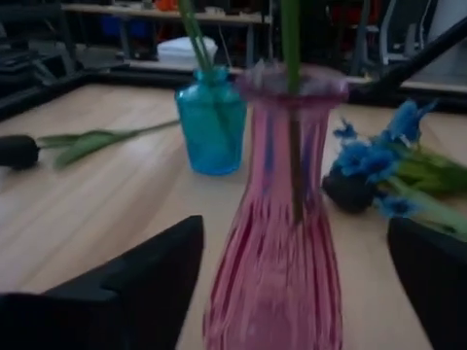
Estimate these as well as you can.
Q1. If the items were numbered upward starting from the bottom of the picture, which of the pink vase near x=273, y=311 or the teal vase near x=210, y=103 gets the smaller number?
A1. The pink vase.

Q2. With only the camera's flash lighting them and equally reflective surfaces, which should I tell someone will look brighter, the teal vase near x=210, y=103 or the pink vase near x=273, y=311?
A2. The pink vase.

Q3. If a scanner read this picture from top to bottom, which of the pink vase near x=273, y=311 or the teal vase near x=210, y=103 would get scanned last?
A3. The pink vase.

